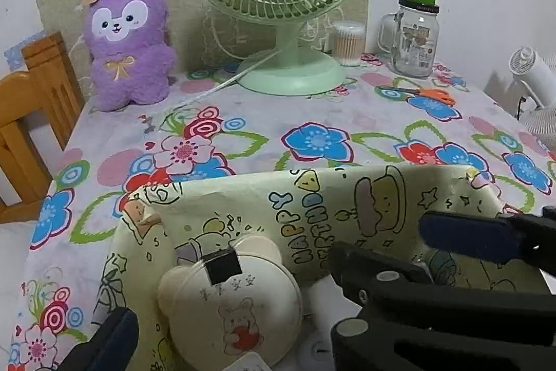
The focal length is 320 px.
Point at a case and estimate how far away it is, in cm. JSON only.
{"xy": [232, 311], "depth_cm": 15.7}
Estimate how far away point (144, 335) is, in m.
0.13
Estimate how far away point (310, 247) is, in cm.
18.0
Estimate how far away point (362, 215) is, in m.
0.17
